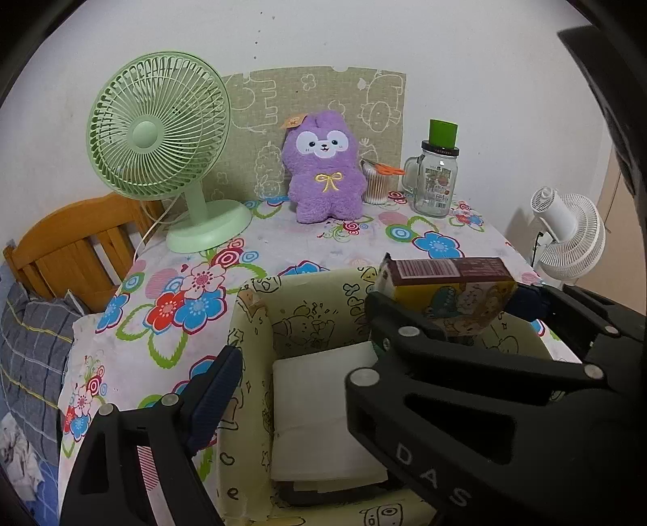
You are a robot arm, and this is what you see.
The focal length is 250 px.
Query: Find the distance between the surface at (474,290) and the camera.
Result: Somewhere near 4.1 inches.
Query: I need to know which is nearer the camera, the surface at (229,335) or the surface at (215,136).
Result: The surface at (229,335), it seems.
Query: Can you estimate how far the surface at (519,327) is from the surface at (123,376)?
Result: Looks like 14.9 inches.
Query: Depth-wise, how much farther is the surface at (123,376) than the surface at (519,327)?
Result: Just about 2.5 inches.
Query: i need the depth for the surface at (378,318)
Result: The surface at (378,318) sits about 4.0 inches away.
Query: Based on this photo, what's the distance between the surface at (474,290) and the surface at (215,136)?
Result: 12.9 inches or so.
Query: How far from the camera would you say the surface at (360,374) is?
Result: It's about 2.4 inches away.
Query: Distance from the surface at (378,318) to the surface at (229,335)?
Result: About 3.2 inches.
